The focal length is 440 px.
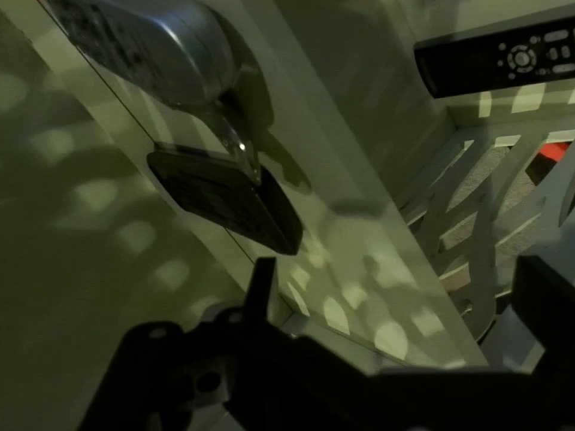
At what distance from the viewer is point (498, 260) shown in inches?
12.97

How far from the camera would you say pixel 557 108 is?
427mm

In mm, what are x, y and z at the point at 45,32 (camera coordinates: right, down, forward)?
(-168, -128, 318)

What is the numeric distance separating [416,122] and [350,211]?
0.352m

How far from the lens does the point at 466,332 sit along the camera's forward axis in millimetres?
216

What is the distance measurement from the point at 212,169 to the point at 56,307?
0.176 m

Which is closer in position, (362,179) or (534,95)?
(362,179)

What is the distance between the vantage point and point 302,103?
16.5 centimetres

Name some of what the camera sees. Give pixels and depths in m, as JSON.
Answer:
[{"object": "silver spoon", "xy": [236, 140], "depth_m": 0.200}, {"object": "silver remote", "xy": [149, 48], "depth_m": 0.165}]

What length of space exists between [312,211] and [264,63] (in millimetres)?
84

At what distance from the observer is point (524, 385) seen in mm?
89

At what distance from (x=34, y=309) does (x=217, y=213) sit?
0.515 feet

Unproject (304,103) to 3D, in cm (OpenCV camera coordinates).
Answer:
(0.7, -4.2, 16.5)

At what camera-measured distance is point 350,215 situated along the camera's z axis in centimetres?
19.9

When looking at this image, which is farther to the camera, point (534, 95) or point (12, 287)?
point (534, 95)

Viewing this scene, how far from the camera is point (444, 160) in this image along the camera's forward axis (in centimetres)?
50.3

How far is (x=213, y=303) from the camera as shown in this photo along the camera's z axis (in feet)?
1.285

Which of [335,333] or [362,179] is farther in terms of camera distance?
[335,333]
